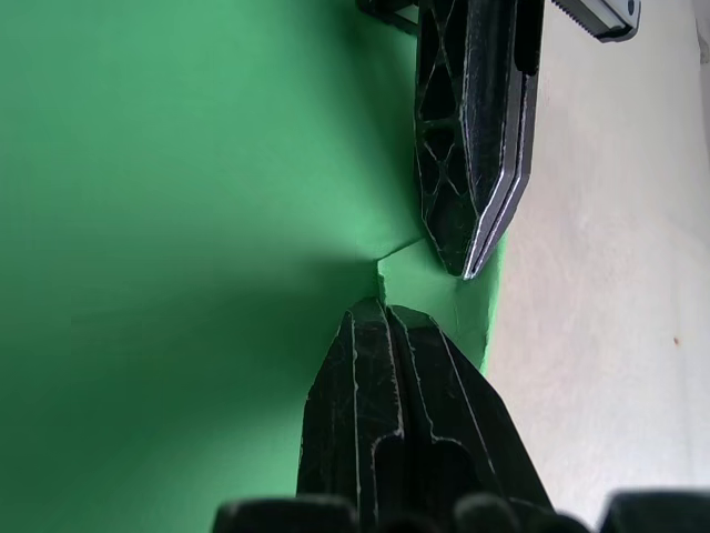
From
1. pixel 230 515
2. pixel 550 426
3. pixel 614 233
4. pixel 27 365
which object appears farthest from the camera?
pixel 614 233

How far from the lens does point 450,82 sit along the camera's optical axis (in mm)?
100

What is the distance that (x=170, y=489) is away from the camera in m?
0.08

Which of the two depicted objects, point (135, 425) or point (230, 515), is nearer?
point (230, 515)

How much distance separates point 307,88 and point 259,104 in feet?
0.05

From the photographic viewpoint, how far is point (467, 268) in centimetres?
10.8

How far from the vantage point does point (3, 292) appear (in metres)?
0.07

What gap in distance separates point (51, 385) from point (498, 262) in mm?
113

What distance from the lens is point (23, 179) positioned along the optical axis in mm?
74

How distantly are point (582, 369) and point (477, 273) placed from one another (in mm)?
77

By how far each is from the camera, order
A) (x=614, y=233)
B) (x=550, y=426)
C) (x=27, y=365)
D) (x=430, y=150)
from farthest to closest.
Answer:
(x=614, y=233)
(x=550, y=426)
(x=430, y=150)
(x=27, y=365)

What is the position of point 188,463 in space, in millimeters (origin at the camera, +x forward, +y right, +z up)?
(78, -31, -37)

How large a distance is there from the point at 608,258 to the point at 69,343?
0.638ft

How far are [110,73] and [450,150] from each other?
0.07 metres

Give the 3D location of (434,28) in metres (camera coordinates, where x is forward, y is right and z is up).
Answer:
(0.102, 0.019, 0.055)

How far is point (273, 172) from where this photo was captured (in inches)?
3.87

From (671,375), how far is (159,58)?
0.24 meters

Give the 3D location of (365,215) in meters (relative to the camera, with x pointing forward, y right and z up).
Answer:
(0.111, 0.003, 0.012)

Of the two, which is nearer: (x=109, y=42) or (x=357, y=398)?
(x=357, y=398)

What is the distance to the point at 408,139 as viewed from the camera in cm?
12.3

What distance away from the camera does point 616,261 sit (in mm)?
189

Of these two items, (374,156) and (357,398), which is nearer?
(357,398)

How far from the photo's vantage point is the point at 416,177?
12.0 cm
